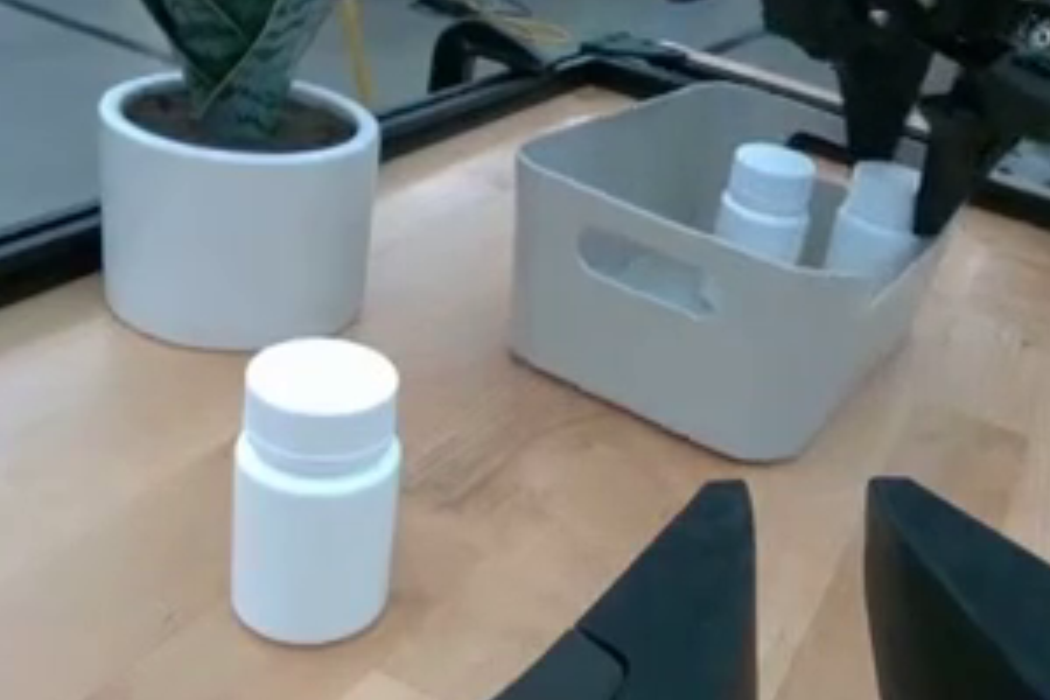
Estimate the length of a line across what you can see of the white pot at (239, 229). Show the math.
Actual span ≈ 8.8 cm
Edge pixels: (103, 211), (369, 211)
Span in the image = 369 - 103 = 266 px
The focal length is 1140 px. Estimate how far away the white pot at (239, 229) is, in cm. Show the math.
Distance = focal length * actual span / span in the image = 1140 * 8.8 / 266 = 37.7 cm
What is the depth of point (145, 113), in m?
0.394
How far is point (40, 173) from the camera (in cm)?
203.6
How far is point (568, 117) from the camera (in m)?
0.716
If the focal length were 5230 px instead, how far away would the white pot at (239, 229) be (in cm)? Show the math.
Distance = focal length * actual span / span in the image = 5230 * 8.8 / 266 = 173.0 cm
